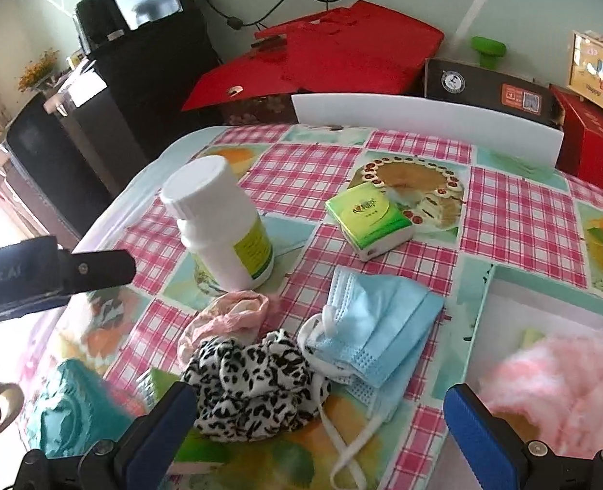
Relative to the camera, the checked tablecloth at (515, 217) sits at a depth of 21.7 cm.
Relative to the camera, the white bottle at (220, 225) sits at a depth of 18.3 cm.
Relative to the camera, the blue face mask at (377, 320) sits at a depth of 16.3 cm.
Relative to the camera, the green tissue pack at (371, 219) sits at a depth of 22.0 cm.
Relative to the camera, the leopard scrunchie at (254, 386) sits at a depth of 13.3 cm.
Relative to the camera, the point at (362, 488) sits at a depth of 11.6 cm.
